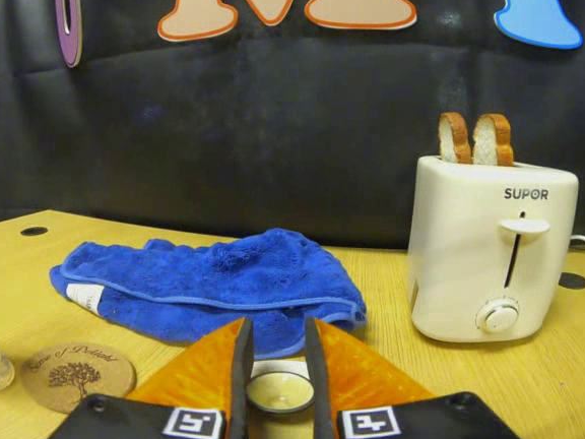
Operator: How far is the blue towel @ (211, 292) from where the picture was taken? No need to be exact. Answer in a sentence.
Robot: The camera is 11 inches from the blue towel @ (211, 292).
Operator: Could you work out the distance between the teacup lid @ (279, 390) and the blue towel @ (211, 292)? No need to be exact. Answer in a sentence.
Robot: It comes to 7 inches.
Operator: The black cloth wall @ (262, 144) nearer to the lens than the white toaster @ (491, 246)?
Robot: no
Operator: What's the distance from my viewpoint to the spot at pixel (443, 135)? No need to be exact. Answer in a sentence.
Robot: The camera is 12 inches from the spot at pixel (443, 135).
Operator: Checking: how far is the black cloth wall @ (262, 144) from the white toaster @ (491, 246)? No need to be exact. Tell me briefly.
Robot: Close to 13 inches.
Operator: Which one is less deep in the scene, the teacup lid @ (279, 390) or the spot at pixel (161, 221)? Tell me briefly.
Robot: Looks like the teacup lid @ (279, 390).
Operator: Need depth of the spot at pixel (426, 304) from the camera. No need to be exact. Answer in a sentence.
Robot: It's 10 inches away.
